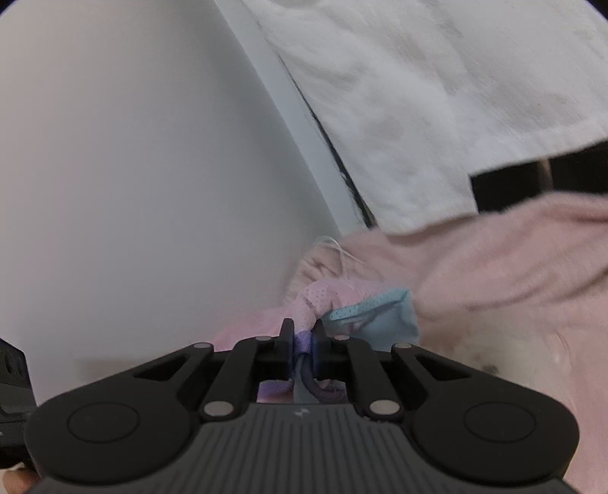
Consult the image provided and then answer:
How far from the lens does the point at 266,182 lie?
0.471 meters

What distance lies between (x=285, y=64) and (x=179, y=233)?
0.243 meters

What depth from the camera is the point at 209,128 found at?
1.281 ft

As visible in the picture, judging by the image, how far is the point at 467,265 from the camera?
0.264 metres

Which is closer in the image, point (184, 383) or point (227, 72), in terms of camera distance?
point (184, 383)

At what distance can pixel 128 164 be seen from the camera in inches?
11.48

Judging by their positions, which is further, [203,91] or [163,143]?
[203,91]

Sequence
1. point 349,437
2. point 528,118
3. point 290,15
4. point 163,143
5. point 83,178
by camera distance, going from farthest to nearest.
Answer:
point 163,143
point 83,178
point 290,15
point 528,118
point 349,437

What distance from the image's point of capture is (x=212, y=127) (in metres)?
0.395

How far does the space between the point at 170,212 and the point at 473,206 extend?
1.177 ft

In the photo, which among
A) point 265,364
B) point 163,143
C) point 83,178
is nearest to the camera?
point 265,364

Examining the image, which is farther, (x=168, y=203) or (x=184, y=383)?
(x=168, y=203)

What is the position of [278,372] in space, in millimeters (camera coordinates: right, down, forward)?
(-8, 38, 92)

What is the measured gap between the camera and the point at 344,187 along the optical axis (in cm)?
53.4

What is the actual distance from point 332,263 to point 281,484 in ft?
1.250

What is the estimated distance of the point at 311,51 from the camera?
238 millimetres

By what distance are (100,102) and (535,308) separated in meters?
0.524

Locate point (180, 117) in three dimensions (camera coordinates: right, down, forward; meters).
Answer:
(-0.178, -0.206, 0.352)

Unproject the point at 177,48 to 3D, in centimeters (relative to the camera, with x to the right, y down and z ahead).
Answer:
(-20.9, -34.8, 34.3)

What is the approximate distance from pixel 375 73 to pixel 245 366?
0.273 metres

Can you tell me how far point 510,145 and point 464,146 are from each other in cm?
5.2

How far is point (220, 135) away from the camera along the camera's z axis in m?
0.405

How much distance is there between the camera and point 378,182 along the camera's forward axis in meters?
0.299
